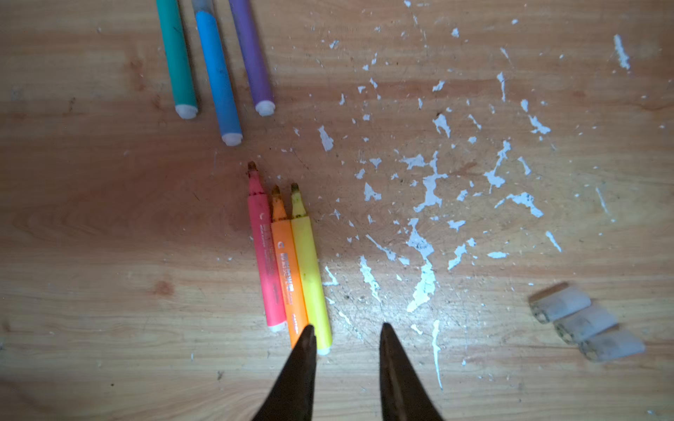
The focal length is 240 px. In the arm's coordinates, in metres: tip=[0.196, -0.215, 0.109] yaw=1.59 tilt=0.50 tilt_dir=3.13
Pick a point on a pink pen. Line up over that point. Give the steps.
Pink pen: pixel (266, 254)
Spot straight below the gripper: (337, 274)
Error right in the image ~ -0.055 m
Error up in the image ~ 0.017 m
Image right, in the arm's axes = (cos(yaw), sin(yaw)) = (cos(1.59), sin(1.59)) = (-0.019, 1.000)
Image up, in the arm's axes = (-sin(yaw), cos(yaw)) = (-1.000, -0.019)
Move = error right * image right + error up * image up = -0.055 * (-0.019, 1.000) + 0.017 * (-1.000, -0.019) = (-0.016, -0.055) m
New position = tip + move = (0.196, -0.215) + (-0.016, -0.055) = (0.180, -0.270) m
Distance to move = sqrt((-0.016)**2 + (-0.055)**2) = 0.057 m
Lined up before moving (within 0.02 m)? 0.057 >= 0.02, so no
